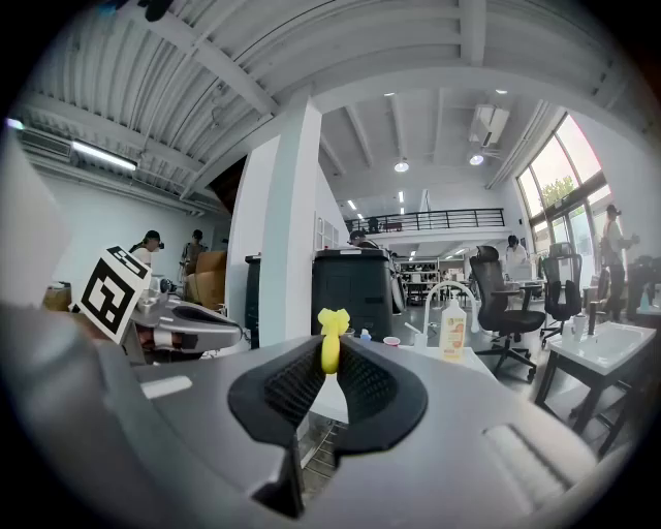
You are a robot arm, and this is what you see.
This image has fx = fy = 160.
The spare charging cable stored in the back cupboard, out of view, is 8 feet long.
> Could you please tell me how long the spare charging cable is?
The spare charging cable is 8 feet long.
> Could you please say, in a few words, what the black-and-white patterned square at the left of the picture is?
A square fiducial marker
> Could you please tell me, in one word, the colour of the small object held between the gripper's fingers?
Yellow
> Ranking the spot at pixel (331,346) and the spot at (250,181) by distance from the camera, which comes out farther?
I think the spot at (250,181).
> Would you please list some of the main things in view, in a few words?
Gripper, office chairs, bottle, people, bin, table, windows
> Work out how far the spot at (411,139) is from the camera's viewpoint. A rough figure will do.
Estimated at 4.0 m.
